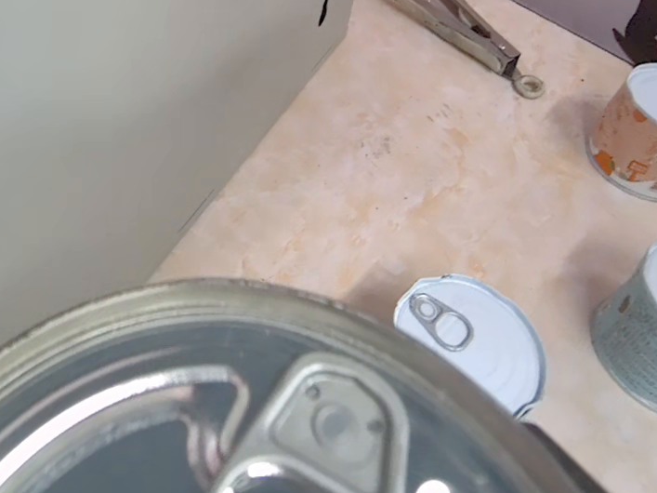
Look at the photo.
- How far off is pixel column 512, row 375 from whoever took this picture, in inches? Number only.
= 13.4
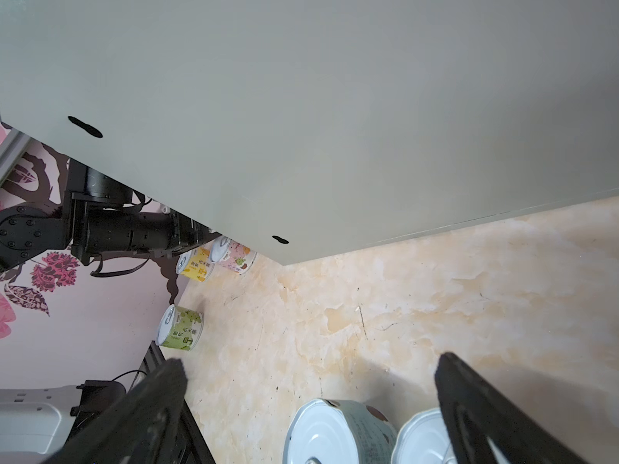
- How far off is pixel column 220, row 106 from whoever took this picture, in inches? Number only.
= 6.7
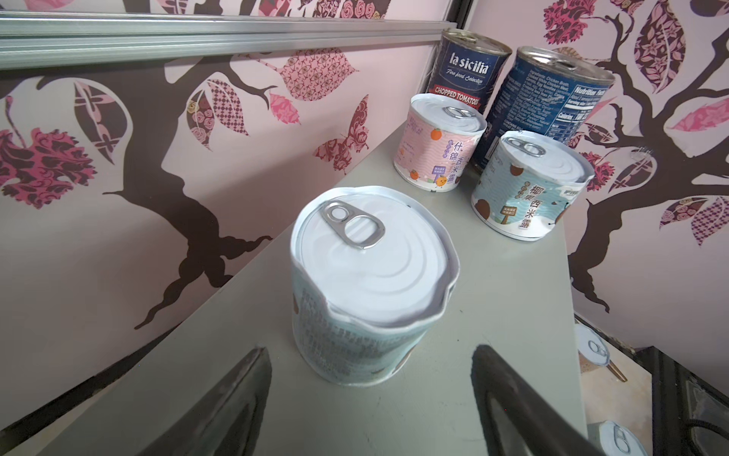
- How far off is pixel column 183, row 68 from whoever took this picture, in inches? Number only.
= 11.6
